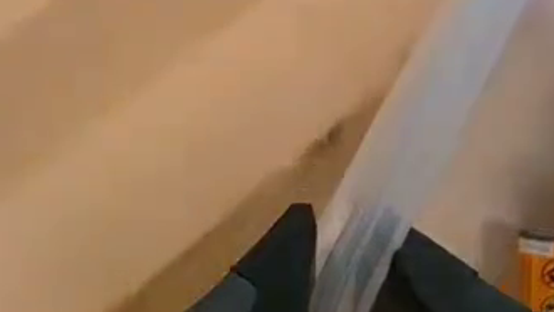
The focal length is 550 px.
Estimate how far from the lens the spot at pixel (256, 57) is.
162mm

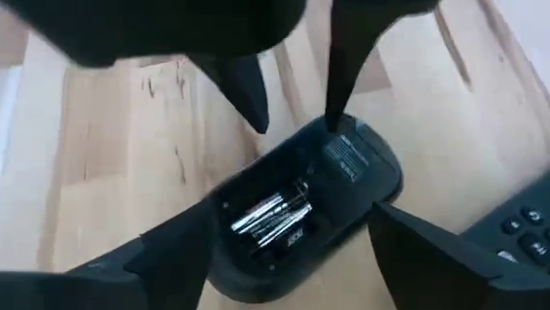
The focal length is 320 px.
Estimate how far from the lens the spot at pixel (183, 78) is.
224mm

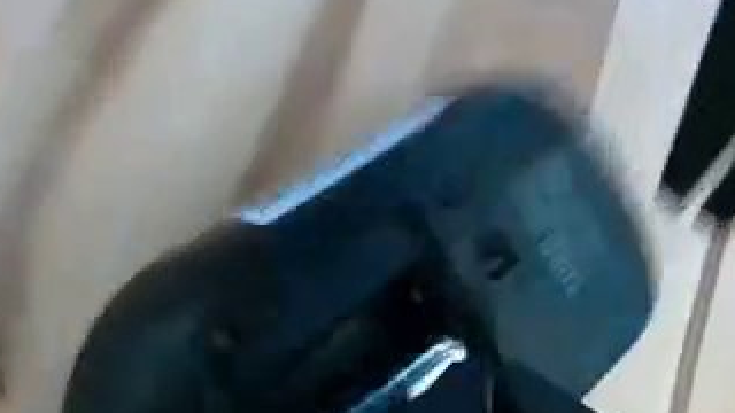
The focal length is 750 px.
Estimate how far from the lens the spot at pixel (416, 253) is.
110mm

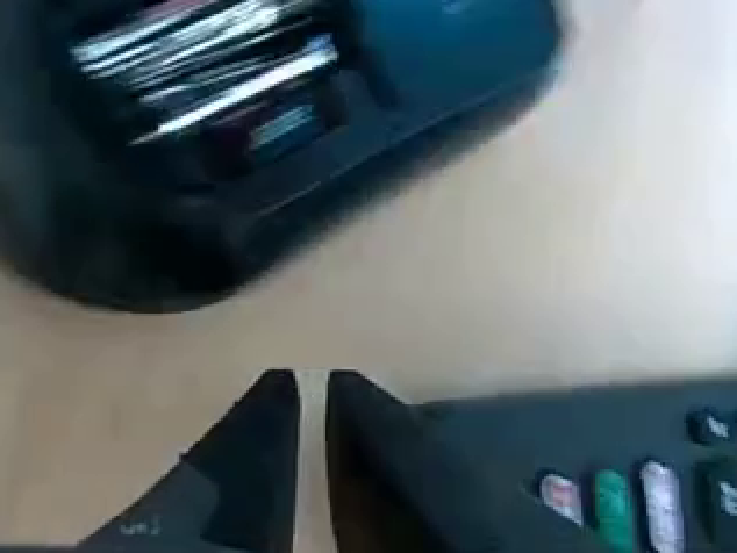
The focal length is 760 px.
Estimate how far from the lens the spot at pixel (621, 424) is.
138mm

